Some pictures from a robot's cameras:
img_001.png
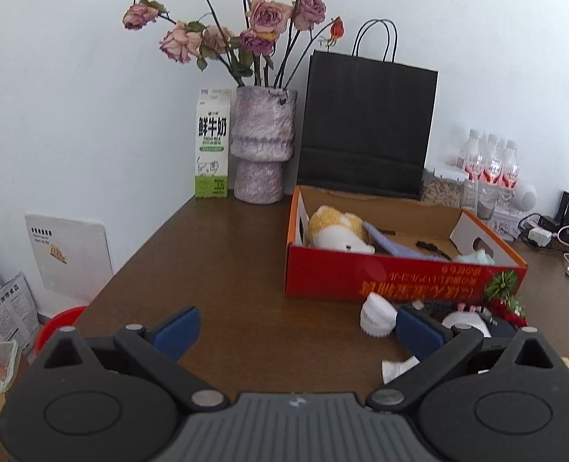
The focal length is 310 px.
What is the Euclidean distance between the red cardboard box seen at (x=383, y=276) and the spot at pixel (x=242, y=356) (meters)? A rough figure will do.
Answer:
~0.18 m
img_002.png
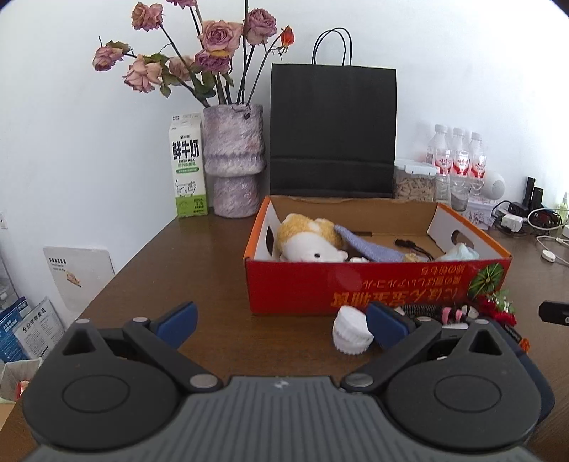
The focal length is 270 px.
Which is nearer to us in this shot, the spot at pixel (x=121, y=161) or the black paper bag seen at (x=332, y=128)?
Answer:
the black paper bag seen at (x=332, y=128)
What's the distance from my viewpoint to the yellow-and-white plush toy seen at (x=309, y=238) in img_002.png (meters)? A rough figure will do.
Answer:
~0.33 m
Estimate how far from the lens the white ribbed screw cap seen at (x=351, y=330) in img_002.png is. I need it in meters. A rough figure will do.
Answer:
~0.22 m
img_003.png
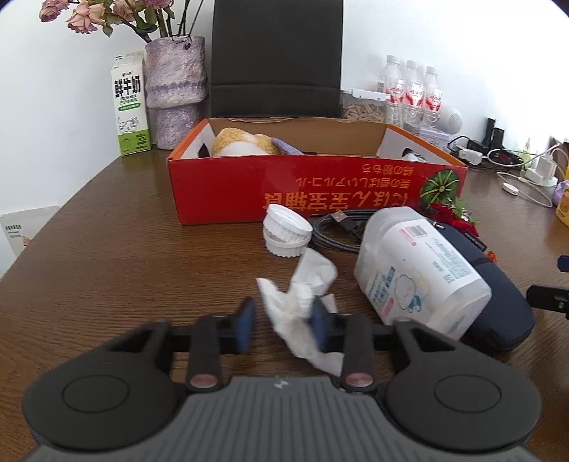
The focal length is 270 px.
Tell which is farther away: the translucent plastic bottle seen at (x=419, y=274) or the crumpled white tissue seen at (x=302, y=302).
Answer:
the crumpled white tissue
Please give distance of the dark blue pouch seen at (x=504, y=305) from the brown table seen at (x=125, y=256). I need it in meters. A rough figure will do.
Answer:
~0.31 m
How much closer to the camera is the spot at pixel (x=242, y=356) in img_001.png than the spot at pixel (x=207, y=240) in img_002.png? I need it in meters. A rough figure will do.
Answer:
0.20 m
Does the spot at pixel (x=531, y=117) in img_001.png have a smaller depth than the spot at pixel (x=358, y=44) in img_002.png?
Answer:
no
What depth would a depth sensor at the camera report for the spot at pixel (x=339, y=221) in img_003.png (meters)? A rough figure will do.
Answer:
~0.25 m
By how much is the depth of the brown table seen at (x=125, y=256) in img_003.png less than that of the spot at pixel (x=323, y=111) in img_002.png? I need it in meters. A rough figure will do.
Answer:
0.26 m
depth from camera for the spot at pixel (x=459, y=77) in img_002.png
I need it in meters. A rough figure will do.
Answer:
~0.49 m
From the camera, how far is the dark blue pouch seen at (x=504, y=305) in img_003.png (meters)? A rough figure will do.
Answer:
~0.13 m
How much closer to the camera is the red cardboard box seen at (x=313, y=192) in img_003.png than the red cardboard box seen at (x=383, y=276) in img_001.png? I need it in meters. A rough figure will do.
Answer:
0.08 m
